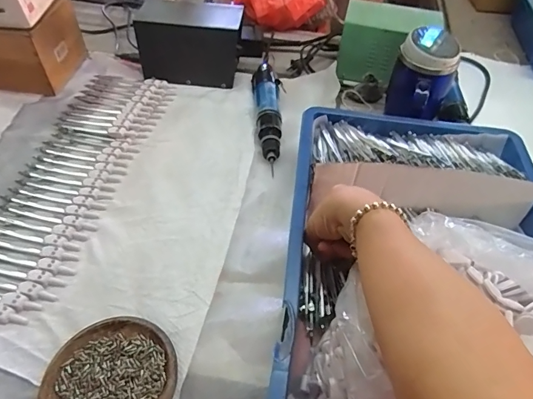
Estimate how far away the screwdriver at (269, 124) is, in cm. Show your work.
Edge pixels: (268, 62), (272, 176)
True span across the view ≈ 17.4 cm
Apparent span = √((272 − 268)² + (176 − 62)²) = 114 px
Focal length ≈ 400 px
Distance = focal length × true span ÷ apparent span = 400 × 17.4 ÷ 114 = 61.1 cm
